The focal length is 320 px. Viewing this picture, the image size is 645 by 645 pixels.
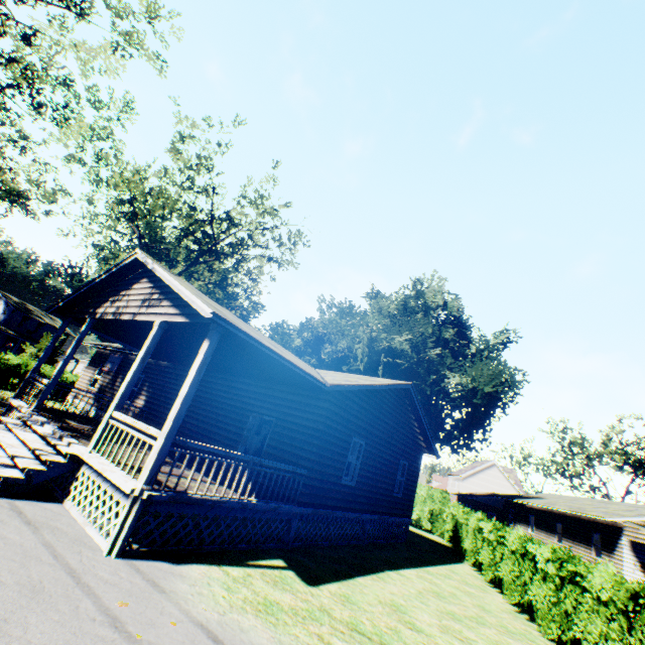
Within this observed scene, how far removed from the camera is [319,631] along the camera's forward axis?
17.8 ft

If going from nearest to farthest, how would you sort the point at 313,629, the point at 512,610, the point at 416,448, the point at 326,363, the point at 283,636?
the point at 283,636
the point at 313,629
the point at 512,610
the point at 416,448
the point at 326,363

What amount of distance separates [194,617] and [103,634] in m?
1.29

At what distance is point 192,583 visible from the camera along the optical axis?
5598 mm

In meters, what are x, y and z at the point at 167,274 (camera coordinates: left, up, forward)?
(3.96, 1.23, 8.27)

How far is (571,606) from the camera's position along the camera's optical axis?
8781 mm

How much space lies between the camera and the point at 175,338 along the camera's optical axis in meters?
10.1

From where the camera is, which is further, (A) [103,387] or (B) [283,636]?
(A) [103,387]

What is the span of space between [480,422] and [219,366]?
114 ft

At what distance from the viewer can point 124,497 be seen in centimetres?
614

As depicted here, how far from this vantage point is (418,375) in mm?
32719

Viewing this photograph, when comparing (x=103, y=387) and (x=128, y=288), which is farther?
(x=103, y=387)

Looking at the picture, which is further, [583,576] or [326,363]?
[326,363]

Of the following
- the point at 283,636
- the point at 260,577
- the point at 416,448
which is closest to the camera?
the point at 283,636

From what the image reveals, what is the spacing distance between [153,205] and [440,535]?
31.4m

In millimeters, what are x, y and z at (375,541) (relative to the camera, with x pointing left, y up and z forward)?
(-2235, -9261, 13625)

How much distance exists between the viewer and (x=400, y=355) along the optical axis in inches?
1283

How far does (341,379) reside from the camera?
1196cm

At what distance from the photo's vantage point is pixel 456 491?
60.2 metres

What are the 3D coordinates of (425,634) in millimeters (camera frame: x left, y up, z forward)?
(-2133, -6442, 6660)

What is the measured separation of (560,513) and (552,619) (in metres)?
24.5

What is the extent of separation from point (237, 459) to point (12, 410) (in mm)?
8220

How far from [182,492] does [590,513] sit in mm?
27942
